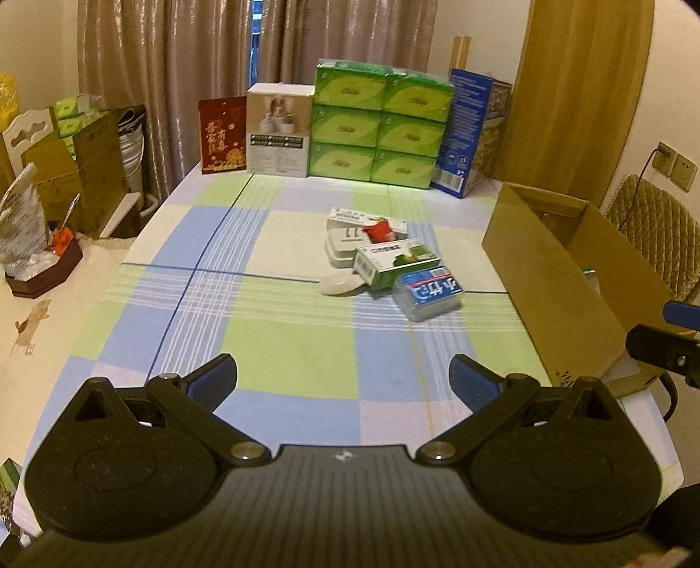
Query: Has the surface at [261, 379] got more than 45cm of space between it and the camera? (yes/no)
Result: No
Query: How far back from the lens is the surface at [163, 135]? Tell me briefly.
Result: In camera coordinates, the surface at [163, 135] has a depth of 130.7cm.
Query: is the surface at [537, 416] behind the surface at [427, 238] depth-wise
(yes/no)
Result: No
Query: What is the depth separation between the surface at [377, 281] and the surface at [266, 9], the farther of the two? Tell me briefly.
Result: The surface at [266, 9] is farther from the camera than the surface at [377, 281] by 61.6cm.
Query: Less than 110cm between the lens and the surface at [427, 228]? (yes/no)
Result: Yes
Query: how far apart the surface at [427, 238] and the surface at [261, 379]
Tell me briefly.
Result: Measured point to point, the surface at [427, 238] and the surface at [261, 379] are 35.7cm apart.
